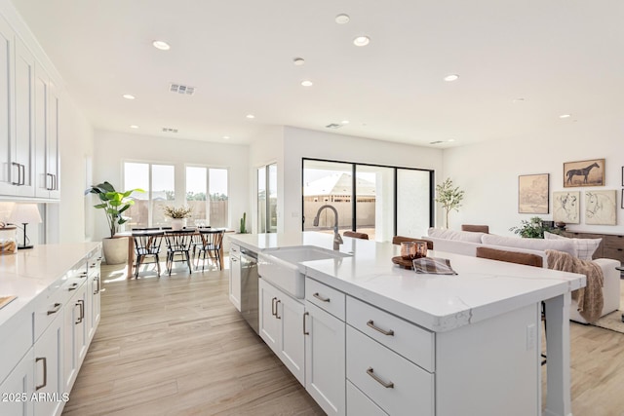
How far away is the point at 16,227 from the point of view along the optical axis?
2.41 metres

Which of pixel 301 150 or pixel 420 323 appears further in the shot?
pixel 301 150

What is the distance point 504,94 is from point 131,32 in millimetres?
4679

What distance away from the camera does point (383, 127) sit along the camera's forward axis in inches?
235

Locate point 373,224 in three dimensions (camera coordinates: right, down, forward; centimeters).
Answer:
(161, 43, 757)

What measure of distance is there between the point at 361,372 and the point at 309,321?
49 centimetres

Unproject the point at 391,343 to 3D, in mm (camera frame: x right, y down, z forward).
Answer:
(324, 553, 1189)

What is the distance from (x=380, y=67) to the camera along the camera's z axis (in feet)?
11.1

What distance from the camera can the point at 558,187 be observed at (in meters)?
6.09

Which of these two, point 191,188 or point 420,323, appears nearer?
point 420,323

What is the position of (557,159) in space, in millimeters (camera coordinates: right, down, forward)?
(5130, -1020, 6102)

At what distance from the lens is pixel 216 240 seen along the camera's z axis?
5988 millimetres

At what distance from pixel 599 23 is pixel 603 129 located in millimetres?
4105

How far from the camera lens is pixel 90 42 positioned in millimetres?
2832

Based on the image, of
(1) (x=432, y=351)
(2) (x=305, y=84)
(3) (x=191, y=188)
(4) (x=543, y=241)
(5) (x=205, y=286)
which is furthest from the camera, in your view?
(3) (x=191, y=188)

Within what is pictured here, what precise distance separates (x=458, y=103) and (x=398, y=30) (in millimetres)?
2412

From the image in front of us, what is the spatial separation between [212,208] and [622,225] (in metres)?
8.49

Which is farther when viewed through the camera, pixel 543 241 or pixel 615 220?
pixel 615 220

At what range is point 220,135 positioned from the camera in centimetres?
682

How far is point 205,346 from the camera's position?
8.80 feet

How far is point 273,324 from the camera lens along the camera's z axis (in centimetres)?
231

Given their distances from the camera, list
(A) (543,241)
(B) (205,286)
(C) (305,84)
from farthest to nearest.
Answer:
1. (B) (205,286)
2. (C) (305,84)
3. (A) (543,241)

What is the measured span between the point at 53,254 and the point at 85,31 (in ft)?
6.60
